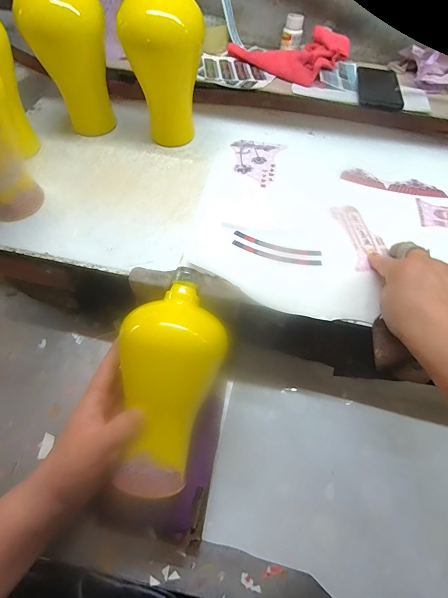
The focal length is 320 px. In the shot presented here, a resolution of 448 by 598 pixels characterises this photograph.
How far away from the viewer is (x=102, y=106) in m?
0.500

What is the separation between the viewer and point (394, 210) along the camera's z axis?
436 millimetres

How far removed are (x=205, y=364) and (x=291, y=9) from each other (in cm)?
72.4

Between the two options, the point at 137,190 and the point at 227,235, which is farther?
the point at 137,190

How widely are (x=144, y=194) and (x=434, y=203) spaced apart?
1.323ft

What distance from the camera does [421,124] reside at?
527 mm

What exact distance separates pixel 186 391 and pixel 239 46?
2.281ft

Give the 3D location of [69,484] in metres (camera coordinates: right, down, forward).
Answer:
(-0.132, 0.159, 0.273)

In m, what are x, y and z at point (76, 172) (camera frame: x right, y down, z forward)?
(-0.219, -0.187, 0.475)

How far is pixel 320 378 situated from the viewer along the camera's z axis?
17.36 inches

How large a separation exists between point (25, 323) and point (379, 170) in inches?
23.02

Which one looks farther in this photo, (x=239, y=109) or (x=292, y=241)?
(x=239, y=109)

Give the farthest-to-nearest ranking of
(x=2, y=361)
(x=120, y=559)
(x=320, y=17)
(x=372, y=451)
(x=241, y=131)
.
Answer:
1. (x=320, y=17)
2. (x=241, y=131)
3. (x=2, y=361)
4. (x=372, y=451)
5. (x=120, y=559)

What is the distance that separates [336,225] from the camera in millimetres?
419

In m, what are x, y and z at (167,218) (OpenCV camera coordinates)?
(-0.076, -0.108, 0.428)

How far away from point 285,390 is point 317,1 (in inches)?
28.08

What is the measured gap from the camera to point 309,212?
432 millimetres

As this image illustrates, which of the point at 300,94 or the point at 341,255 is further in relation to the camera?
the point at 300,94

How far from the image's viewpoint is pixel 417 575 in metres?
0.329

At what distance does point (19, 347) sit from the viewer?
463mm

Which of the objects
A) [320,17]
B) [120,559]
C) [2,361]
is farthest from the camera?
[320,17]

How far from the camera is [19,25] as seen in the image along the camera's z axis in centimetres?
39.1

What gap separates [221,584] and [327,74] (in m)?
0.784
